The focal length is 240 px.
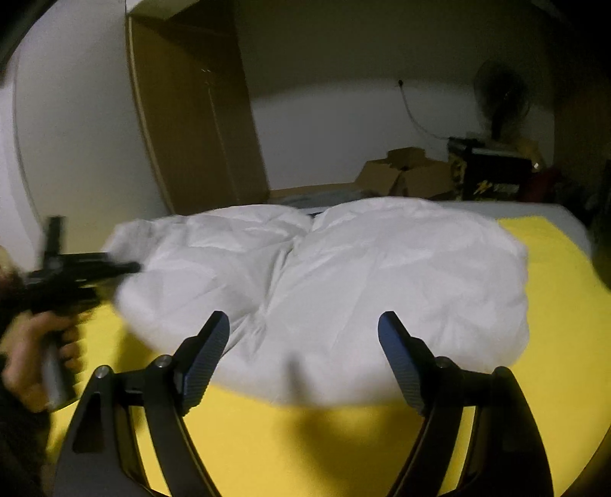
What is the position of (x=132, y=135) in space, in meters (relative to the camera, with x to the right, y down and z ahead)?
(-0.584, -0.408, 0.575)

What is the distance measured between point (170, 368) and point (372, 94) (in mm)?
1762

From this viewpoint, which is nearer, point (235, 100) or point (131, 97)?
point (131, 97)

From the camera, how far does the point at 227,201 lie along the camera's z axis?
4.031 ft

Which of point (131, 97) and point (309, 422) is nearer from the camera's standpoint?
point (309, 422)

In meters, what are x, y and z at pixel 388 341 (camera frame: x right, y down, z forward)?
(0.041, 0.042, 0.101)

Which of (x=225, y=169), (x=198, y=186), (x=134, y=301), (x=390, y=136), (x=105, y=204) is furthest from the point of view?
(x=390, y=136)

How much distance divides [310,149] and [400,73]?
907 mm

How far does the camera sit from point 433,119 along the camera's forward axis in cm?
128.3

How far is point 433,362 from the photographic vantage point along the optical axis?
7.2 cm

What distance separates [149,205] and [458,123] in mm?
1939

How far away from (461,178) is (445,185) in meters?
0.171

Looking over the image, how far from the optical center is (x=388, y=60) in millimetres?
1116

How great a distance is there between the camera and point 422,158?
1275 millimetres

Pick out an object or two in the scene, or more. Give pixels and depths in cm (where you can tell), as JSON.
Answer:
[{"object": "black box", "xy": [493, 180], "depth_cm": 105.3}, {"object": "fan", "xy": [500, 99]}, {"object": "brown wardrobe", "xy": [199, 126], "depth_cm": 94.5}, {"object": "white padded jacket", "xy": [344, 287]}, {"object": "yellow sheet", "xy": [306, 440], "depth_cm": 17.9}]

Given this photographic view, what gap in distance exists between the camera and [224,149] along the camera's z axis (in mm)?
1187

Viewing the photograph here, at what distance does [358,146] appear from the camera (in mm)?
1541

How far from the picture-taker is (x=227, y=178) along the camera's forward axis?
1.224m
